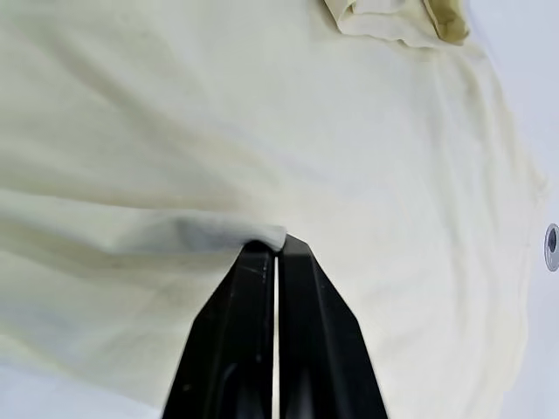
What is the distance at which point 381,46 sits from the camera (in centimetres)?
17.9

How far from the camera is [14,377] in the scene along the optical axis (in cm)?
8.7

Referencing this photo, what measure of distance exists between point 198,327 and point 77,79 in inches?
3.78

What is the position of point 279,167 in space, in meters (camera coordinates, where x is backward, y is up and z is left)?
(-0.129, 0.028, 0.000)

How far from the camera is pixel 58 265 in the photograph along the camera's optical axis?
0.09 m

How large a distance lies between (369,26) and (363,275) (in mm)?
158

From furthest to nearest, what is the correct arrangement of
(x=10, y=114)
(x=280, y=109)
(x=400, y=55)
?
(x=400, y=55), (x=280, y=109), (x=10, y=114)

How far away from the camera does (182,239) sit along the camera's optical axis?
10.1 centimetres

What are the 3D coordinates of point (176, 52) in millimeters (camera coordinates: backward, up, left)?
(-108, 70, 41)

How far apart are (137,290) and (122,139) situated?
0.06m

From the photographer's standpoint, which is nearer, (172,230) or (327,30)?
(172,230)

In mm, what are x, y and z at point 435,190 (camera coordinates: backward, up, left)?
(-205, 26, -121)

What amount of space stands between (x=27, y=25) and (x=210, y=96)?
0.207 ft

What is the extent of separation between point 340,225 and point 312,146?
0.159ft

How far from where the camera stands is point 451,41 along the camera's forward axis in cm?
21.2

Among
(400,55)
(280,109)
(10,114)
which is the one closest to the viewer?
(10,114)

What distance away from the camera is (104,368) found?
0.10 m

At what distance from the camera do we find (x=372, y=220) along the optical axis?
0.554 ft

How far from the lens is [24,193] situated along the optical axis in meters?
0.09

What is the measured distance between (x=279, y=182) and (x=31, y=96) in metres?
0.10

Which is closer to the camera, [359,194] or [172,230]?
[172,230]

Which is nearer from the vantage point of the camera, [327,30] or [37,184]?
[37,184]

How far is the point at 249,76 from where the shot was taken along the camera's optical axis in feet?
0.42
